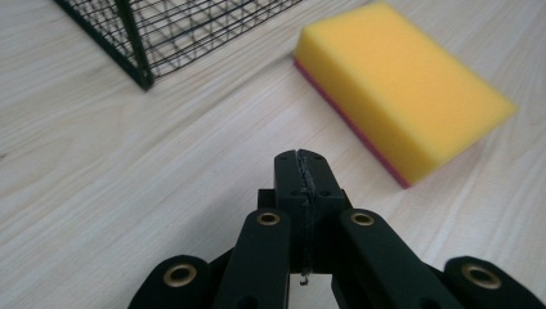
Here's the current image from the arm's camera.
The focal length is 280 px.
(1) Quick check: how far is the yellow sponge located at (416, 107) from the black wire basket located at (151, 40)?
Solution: 169 mm.
